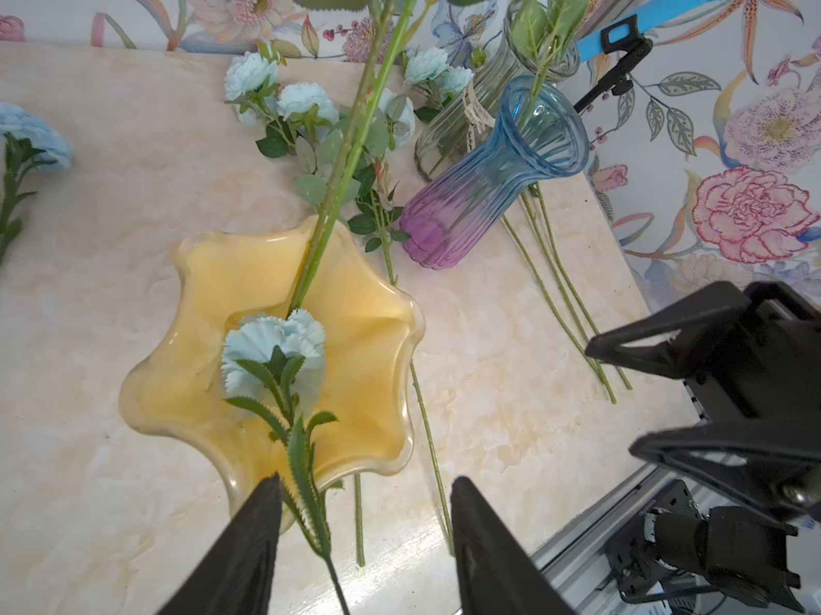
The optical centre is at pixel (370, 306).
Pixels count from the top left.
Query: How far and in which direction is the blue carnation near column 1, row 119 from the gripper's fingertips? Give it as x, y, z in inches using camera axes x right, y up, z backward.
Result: (-12.9, 8.0, -8.5)
